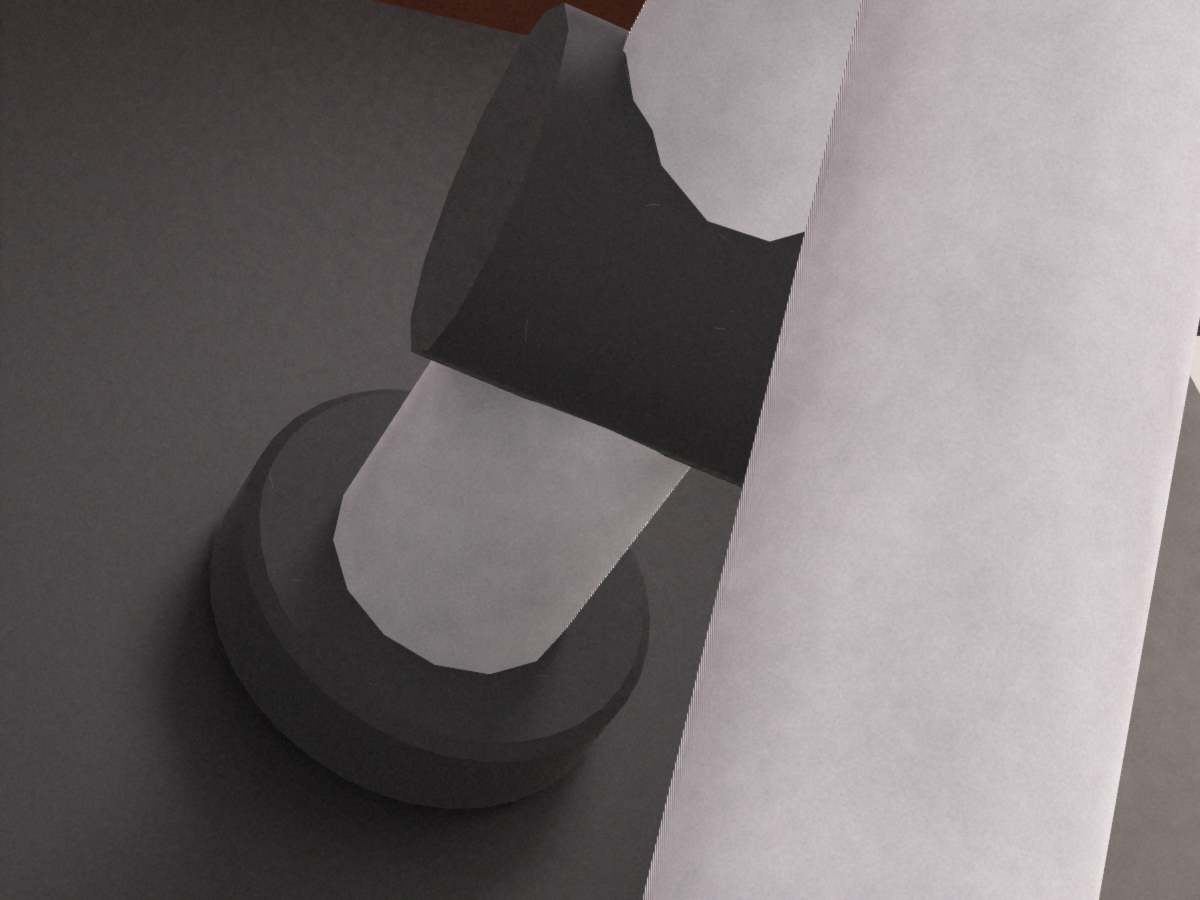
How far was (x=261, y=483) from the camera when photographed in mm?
1018

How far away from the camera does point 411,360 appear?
1116 millimetres

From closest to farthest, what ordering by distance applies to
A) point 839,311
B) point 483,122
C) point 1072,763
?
point 1072,763, point 839,311, point 483,122

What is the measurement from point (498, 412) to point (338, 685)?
0.103 m

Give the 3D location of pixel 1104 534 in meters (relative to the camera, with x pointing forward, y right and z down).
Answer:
(0.609, 0.086, 0.014)

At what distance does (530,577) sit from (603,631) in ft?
0.231

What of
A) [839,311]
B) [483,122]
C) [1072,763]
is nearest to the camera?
[1072,763]

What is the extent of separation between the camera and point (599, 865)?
40.71 inches

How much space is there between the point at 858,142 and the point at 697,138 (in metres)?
0.217

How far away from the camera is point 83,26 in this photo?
1.139 metres

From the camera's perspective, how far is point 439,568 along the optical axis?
978 millimetres

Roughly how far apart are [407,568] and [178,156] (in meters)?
0.203

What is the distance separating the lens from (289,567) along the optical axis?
100.4 centimetres

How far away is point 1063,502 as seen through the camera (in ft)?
1.984

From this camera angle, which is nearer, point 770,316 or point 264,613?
point 770,316

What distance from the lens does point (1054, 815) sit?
0.583 metres

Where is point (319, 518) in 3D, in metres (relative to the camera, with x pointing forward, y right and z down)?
(1.018, -0.080, 0.020)

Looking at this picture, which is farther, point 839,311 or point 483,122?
point 483,122

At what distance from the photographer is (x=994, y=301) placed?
619mm

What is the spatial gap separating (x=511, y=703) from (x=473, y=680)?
0.013m

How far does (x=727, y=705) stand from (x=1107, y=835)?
0.227ft

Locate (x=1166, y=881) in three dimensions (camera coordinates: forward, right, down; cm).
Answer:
(94.8, 15.1, 11.5)
